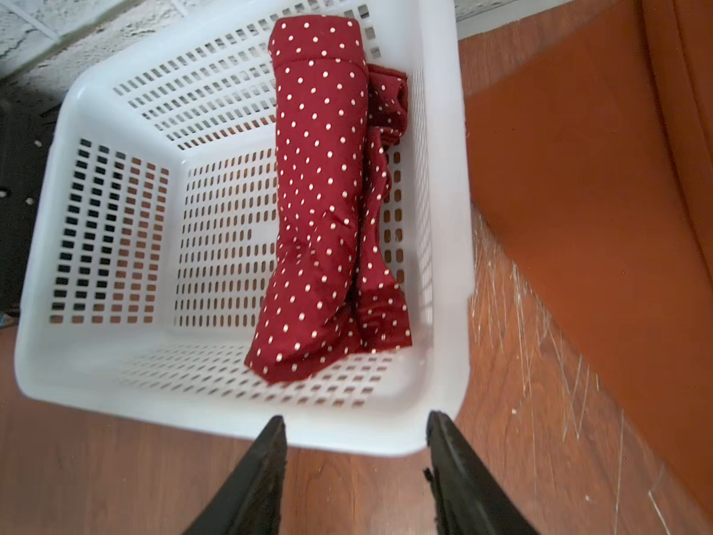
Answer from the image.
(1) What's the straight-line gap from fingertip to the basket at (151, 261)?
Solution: 317 millimetres
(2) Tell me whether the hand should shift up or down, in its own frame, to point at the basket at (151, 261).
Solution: down
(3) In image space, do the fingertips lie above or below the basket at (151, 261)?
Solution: below
